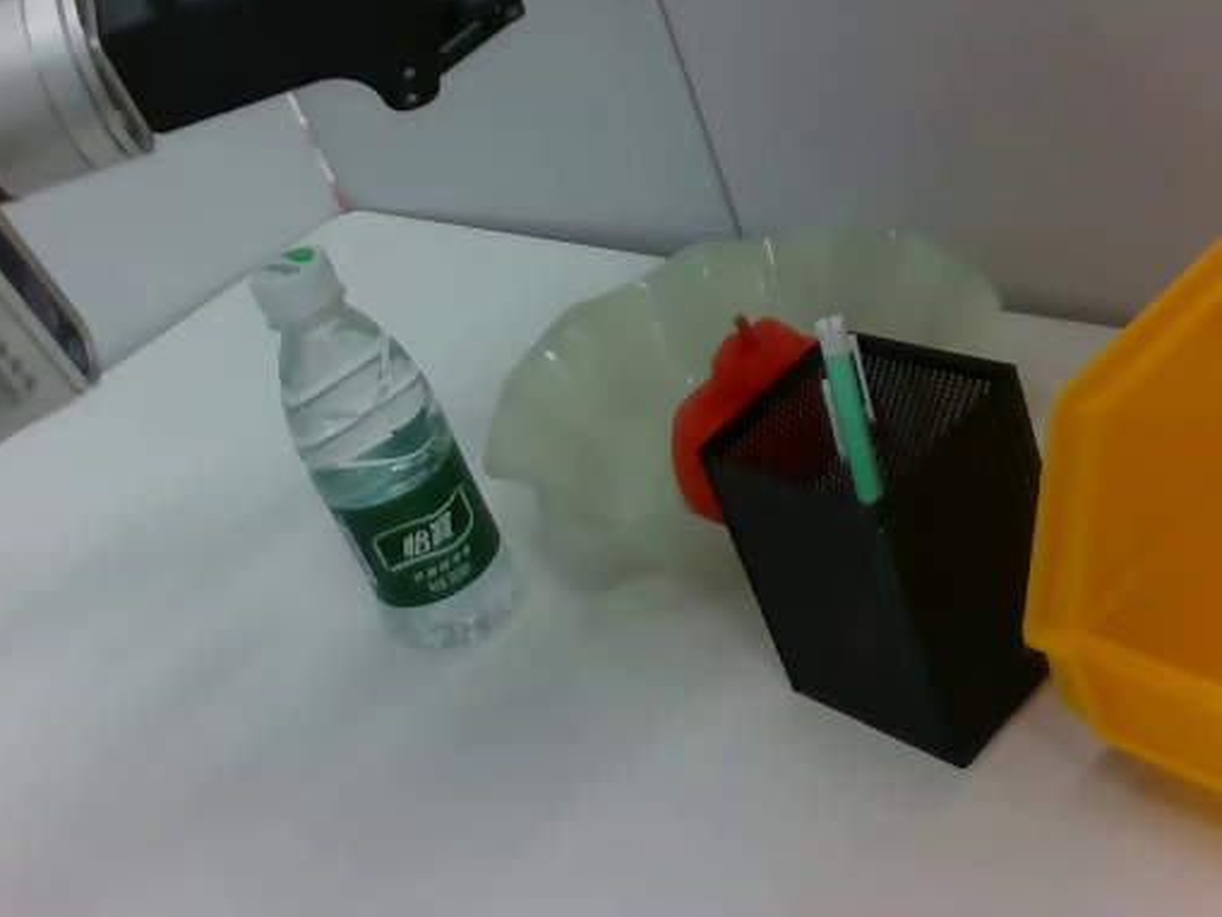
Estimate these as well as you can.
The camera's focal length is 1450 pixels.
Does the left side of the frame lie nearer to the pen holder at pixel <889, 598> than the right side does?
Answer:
No.
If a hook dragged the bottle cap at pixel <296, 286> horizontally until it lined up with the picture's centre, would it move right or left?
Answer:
Right.
